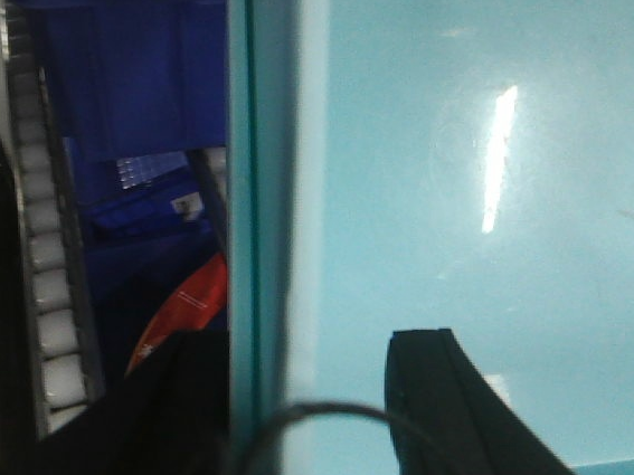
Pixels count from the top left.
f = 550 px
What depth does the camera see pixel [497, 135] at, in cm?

The depth is 18 cm.

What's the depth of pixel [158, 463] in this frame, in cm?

The depth is 8 cm.

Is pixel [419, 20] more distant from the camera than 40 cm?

No.

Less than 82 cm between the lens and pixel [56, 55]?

Yes.

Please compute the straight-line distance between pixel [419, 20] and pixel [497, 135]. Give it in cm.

Close to 5 cm.

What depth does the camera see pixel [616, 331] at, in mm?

Pixel [616, 331] sits about 207 mm away.

